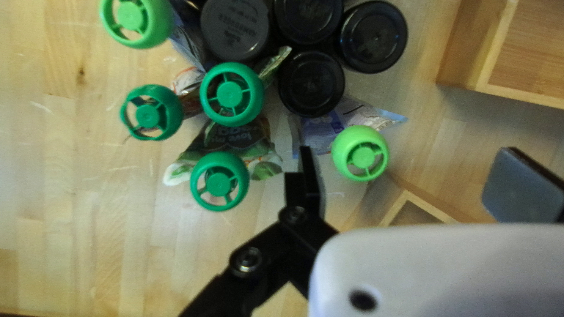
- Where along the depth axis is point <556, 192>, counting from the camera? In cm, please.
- About 11.9 cm.
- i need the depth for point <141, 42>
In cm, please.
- About 15.0 cm.
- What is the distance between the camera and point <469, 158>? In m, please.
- About 0.349 m.
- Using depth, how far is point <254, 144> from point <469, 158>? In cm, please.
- About 26.7 cm.
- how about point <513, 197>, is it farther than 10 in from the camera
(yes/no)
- No.
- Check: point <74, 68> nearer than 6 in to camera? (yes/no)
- No.
